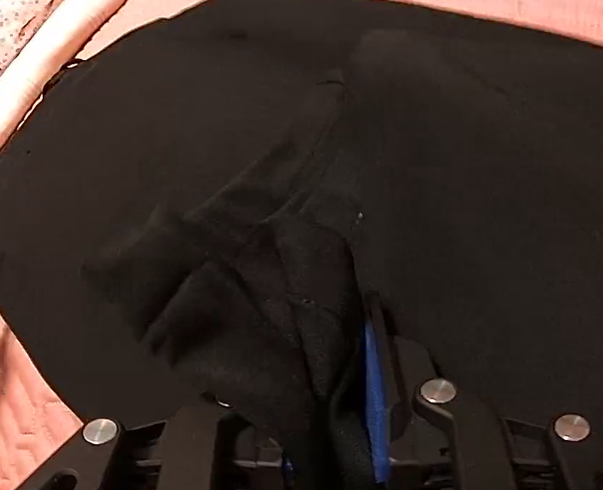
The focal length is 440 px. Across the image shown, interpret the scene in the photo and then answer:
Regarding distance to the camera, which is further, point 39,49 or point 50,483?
point 39,49

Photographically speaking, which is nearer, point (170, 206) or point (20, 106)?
point (170, 206)

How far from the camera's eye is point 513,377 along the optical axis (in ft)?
0.334

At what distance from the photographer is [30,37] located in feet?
2.105

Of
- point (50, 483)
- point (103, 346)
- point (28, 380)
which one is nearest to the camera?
point (50, 483)

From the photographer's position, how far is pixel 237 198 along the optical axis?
0.169 metres

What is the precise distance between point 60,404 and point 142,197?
4.43 inches

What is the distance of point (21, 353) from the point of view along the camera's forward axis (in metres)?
0.216

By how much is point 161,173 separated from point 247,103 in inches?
2.20

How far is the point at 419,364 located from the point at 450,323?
2.8 cm

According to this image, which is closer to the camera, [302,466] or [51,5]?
[302,466]

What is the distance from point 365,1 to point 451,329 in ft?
0.614

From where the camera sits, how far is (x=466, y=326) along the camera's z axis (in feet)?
0.372

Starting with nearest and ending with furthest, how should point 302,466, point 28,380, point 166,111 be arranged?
point 302,466 < point 28,380 < point 166,111

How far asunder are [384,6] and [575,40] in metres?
0.104

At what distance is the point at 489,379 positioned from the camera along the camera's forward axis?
0.344 feet

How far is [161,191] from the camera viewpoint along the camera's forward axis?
0.669 feet

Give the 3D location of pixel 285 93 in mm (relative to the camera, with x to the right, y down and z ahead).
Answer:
(-8, -71, 198)

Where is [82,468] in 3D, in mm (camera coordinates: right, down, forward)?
(-37, 38, 60)

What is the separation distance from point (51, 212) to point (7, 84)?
0.419 m

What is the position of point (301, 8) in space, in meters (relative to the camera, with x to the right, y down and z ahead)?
(-0.002, -0.143, 0.239)

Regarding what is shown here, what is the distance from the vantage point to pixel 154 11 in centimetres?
40.7

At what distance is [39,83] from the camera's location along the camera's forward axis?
0.472 metres
